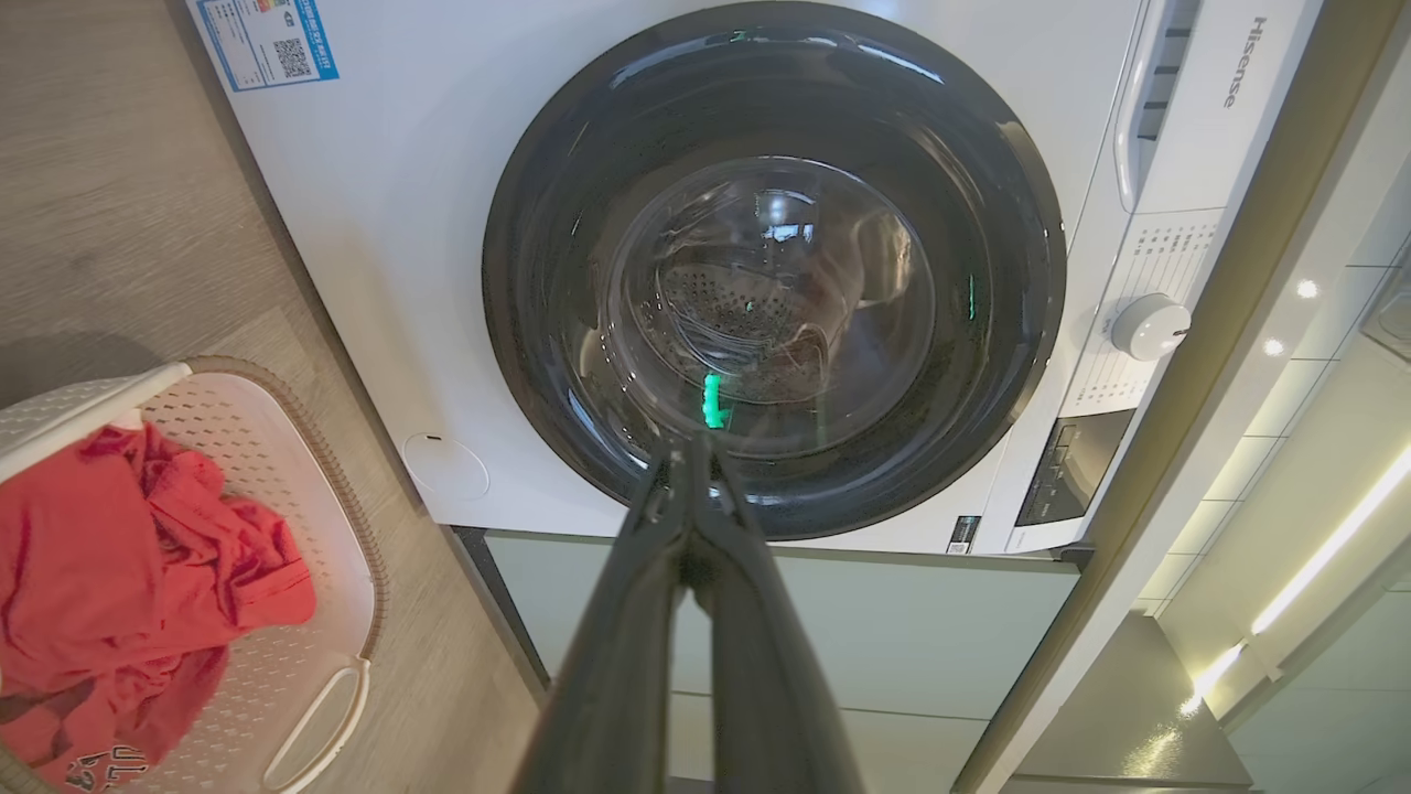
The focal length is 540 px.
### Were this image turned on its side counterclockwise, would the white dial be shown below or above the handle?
above

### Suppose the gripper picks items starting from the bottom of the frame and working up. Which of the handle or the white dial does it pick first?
the handle

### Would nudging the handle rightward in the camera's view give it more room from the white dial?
no

